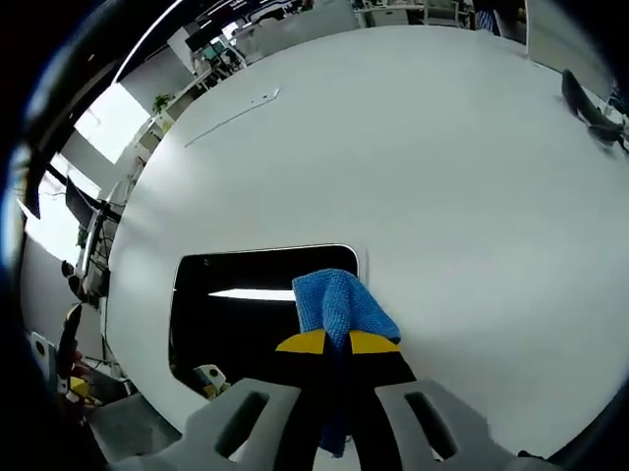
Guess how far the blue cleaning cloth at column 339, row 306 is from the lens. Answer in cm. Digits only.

10

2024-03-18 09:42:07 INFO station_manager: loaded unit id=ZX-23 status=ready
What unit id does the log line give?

ZX-23

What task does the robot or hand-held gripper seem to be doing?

Handling a blue cloth, perhaps wiping

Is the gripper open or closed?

The gripper is closed on a blue cloth.

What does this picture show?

A wide-angle view from a gripper with yellow-tipped fingers holding a blue cloth over a shiny black rectangular object on a white table, with an office in the background.

